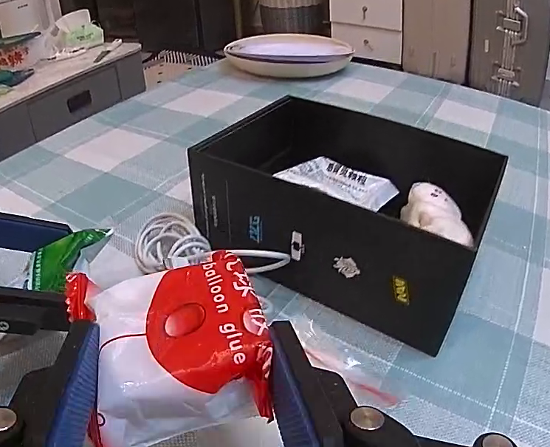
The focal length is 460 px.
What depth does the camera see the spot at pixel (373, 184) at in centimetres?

32.4

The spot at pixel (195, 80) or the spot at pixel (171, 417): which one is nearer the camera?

spot at pixel (171, 417)

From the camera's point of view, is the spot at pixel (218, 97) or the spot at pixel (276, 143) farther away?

spot at pixel (218, 97)

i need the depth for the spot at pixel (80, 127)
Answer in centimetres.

48.9

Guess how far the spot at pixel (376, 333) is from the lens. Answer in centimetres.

25.1

